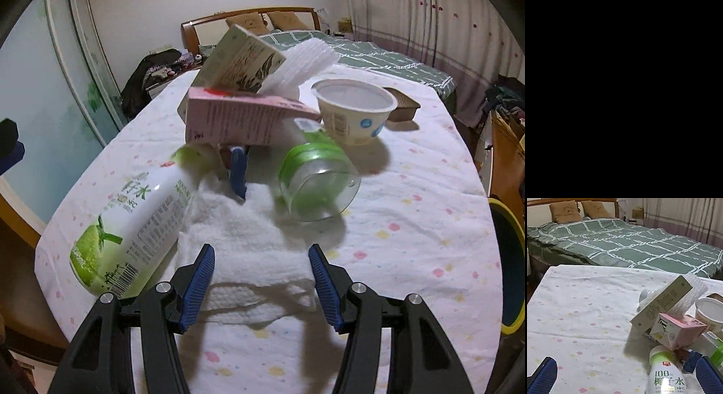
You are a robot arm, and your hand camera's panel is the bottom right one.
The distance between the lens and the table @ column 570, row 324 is 32.9 cm.
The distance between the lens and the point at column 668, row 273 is 54.3 cm.
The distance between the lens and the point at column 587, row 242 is 152.2 cm.
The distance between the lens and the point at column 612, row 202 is 283.9 cm.
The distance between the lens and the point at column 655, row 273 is 53.5 cm.
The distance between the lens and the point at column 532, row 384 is 7.3 cm.
